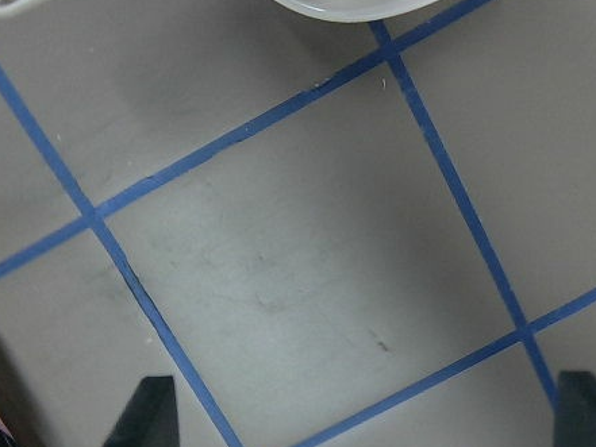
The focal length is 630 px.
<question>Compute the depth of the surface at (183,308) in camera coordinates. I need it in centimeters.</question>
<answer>47</answer>
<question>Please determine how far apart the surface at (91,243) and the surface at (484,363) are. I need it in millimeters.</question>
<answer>310</answer>
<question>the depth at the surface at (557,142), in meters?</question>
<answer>0.46</answer>
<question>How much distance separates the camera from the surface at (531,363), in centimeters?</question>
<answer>49</answer>
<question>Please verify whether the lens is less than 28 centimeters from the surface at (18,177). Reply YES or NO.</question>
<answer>NO</answer>
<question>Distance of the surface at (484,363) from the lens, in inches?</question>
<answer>19</answer>
